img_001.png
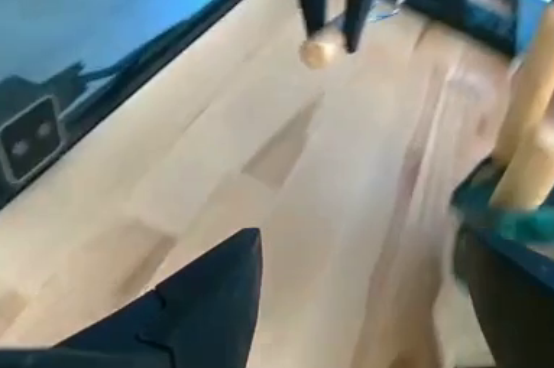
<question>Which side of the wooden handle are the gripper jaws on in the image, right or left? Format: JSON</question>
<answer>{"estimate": "left"}</answer>
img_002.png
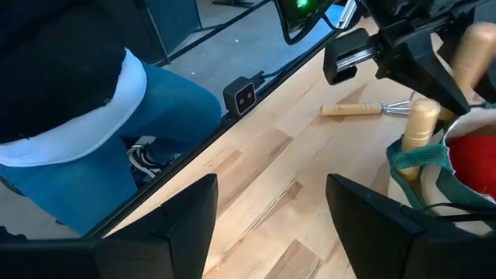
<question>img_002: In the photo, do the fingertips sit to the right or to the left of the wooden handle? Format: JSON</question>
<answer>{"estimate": "left"}</answer>
